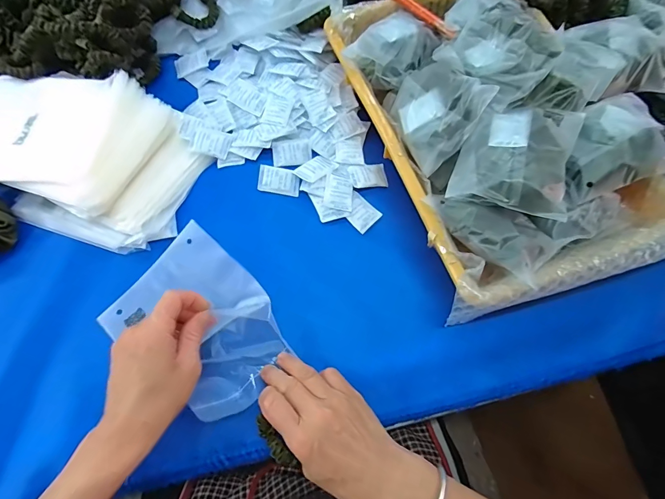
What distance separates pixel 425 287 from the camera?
0.38 m

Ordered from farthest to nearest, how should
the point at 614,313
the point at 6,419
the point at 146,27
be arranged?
the point at 146,27 > the point at 614,313 > the point at 6,419

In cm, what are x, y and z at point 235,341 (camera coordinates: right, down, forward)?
(-9.5, 9.1, 35.1)

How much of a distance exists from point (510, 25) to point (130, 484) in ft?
1.84

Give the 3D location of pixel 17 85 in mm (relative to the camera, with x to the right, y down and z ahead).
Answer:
(-382, -198, 433)

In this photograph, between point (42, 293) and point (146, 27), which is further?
point (146, 27)

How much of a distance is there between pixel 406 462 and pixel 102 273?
343 mm

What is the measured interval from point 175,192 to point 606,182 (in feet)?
1.46

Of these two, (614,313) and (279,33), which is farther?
(279,33)

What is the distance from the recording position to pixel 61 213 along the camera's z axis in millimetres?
403

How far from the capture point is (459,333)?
1.181 feet

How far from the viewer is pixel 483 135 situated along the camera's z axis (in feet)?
1.14

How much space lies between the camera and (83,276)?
0.38 metres

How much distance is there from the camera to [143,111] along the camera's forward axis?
0.41 m

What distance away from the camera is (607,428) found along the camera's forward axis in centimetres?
51.9

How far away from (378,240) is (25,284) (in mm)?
379

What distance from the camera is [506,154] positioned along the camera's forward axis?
0.34 metres

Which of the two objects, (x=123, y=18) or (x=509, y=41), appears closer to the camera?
(x=509, y=41)

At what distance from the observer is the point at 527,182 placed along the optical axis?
0.32 m

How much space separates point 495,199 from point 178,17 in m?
0.48

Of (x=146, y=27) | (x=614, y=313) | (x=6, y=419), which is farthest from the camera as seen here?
(x=146, y=27)

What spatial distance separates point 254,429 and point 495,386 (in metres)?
0.23

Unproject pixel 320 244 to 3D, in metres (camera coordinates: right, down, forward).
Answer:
(-0.013, -0.005, 0.388)
